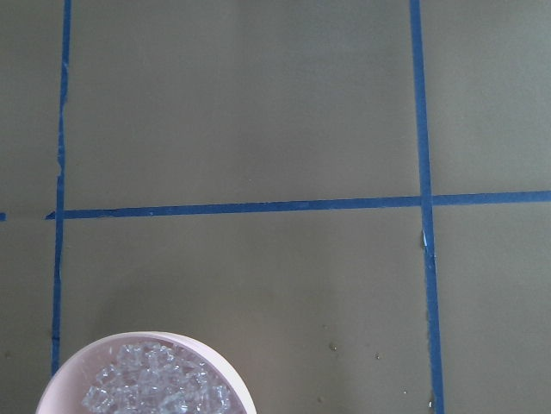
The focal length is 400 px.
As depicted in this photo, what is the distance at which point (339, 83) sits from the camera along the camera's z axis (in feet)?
1.381

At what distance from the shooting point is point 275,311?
411mm

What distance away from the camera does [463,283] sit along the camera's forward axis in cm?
38.4

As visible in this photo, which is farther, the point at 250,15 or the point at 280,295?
the point at 250,15

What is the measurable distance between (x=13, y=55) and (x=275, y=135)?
13.83 inches

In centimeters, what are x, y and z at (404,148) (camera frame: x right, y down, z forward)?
(13.0, -5.8, 40.4)

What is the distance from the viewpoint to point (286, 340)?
1.335 ft

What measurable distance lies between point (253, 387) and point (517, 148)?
1.163 ft

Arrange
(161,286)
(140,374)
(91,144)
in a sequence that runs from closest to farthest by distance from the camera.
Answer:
(140,374)
(161,286)
(91,144)

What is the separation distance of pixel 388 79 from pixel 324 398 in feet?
1.083

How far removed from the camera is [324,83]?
0.424 m

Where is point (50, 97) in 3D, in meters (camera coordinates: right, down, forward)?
(-0.272, -0.131, 0.478)

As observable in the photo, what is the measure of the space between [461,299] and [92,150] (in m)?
0.428

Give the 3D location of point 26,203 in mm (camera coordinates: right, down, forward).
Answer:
(-297, -3, 471)

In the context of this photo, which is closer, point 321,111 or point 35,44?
point 321,111

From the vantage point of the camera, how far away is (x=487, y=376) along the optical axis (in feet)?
1.226

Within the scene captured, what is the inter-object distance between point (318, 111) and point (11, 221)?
0.381m

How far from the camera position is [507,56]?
0.396 metres

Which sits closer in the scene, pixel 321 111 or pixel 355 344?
pixel 355 344

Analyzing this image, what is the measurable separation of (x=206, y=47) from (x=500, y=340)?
0.429m

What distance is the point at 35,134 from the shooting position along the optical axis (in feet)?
1.564

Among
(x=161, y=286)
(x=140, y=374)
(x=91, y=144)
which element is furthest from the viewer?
(x=91, y=144)

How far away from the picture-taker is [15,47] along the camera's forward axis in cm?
49.3
